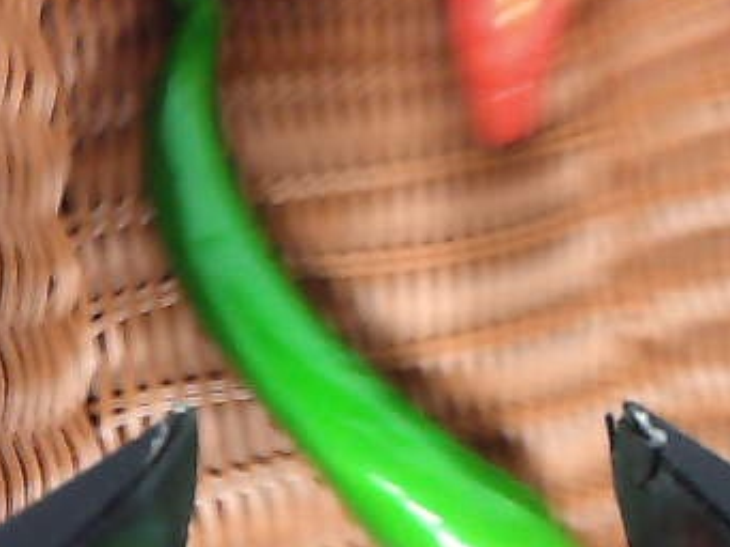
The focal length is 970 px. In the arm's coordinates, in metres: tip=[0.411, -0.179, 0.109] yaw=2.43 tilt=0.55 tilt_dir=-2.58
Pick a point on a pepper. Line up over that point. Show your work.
Pepper: at (331, 394)
Going straight down, the gripper lands at: (353, 427)
Gap right in the image ≈ -0.005 m
Gap up in the image ≈ 0.006 m
Image right, in the arm's axes = (cos(yaw), sin(yaw)) = (cos(2.43), sin(2.43)) = (-0.757, 0.653)
Image up, in the arm's axes = (-sin(yaw), cos(yaw)) = (-0.653, -0.757)
Move = gap right · image right + gap up · image up = -0.005 · (-0.757, 0.653) + 0.006 · (-0.653, -0.757) = (0.000, -0.008) m
Goal = tip + move = (0.411, -0.179) + (0.000, -0.008) = (0.411, -0.187) m
Distance to move = √(0.000² + (-0.008)²) = 0.008 m
Lined up already (within 0.02 m)? 0.008 < 0.02, so yes
